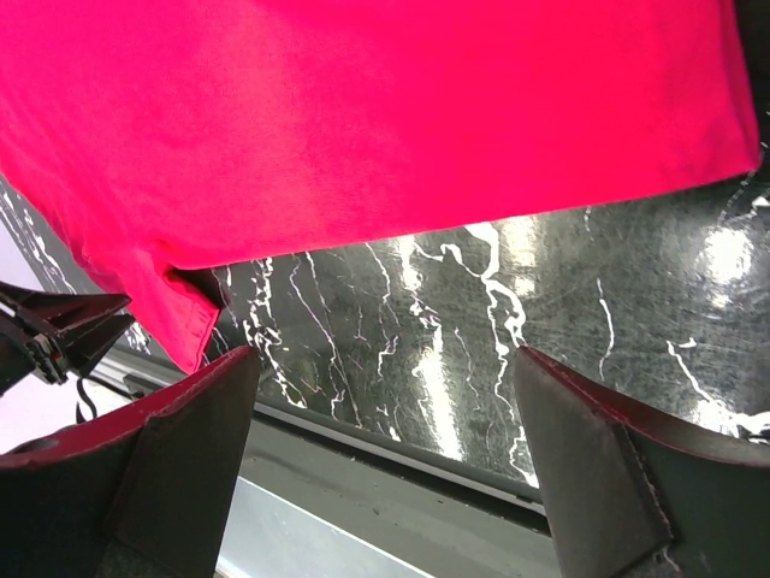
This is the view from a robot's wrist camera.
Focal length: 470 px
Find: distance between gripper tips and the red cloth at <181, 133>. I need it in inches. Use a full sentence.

From the end effector fingertips to the red cloth at <181, 133> it is 9.7in.

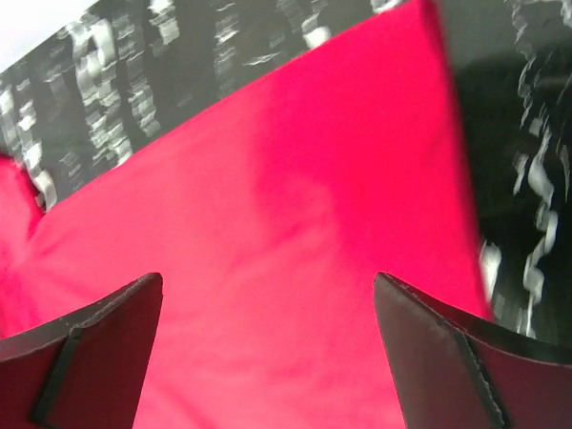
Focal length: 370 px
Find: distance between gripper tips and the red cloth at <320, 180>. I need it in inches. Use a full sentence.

From the end effector fingertips to the red cloth at <320, 180> it is 2.6in.

